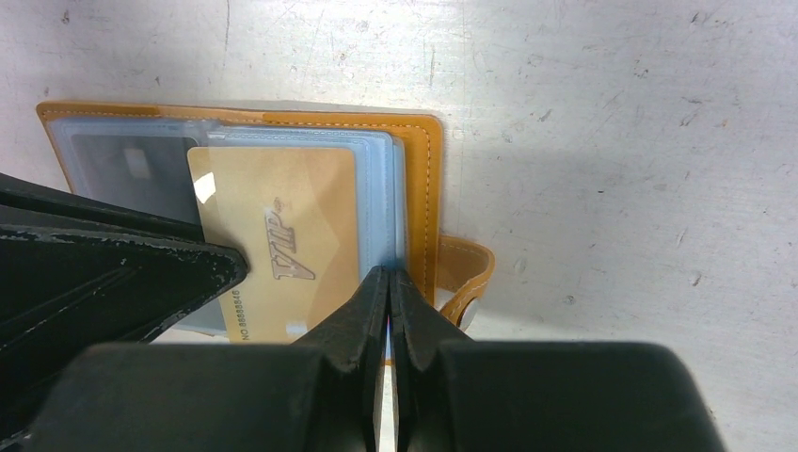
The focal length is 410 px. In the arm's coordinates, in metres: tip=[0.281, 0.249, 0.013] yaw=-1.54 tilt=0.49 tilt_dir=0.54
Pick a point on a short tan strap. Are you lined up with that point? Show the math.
Short tan strap: at (467, 261)
Spot straight below the gripper: (391, 266)
Gap right in the image ≈ 0.028 m
Gap up in the image ≈ 0.008 m
Image right, in the arm's axes = (cos(yaw), sin(yaw)) = (cos(-1.54), sin(-1.54)) = (0.031, -1.000)
Image up, in the arm's axes = (-sin(yaw), cos(yaw)) = (1.000, 0.031)
Move = gap right × image right + gap up × image up = 0.028 × (0.031, -1.000) + 0.008 × (1.000, 0.031) = (0.009, -0.028) m
Goal = tip + move = (0.281, 0.249) + (0.009, -0.028) = (0.290, 0.221) m
Distance to move = √(0.009² + (-0.028)²) = 0.029 m
Lined up (within 0.02 m)? 0.029 ≥ 0.02, so no
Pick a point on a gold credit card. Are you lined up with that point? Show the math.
Gold credit card: at (275, 192)
Spot straight below the gripper: (391, 266)
Gap right in the image ≈ -0.038 m
Gap up in the image ≈ 0.030 m
Image right, in the arm's axes = (cos(yaw), sin(yaw)) = (cos(-1.54), sin(-1.54)) = (0.031, -1.000)
Image up, in the arm's axes = (-sin(yaw), cos(yaw)) = (1.000, 0.031)
Move = gap right × image right + gap up × image up = -0.038 × (0.031, -1.000) + 0.030 × (1.000, 0.031) = (0.029, 0.039) m
Goal = tip + move = (0.281, 0.249) + (0.029, 0.039) = (0.310, 0.288) m
Distance to move = √(0.029² + 0.039²) = 0.049 m
Lined up (within 0.02 m)? 0.049 ≥ 0.02, so no
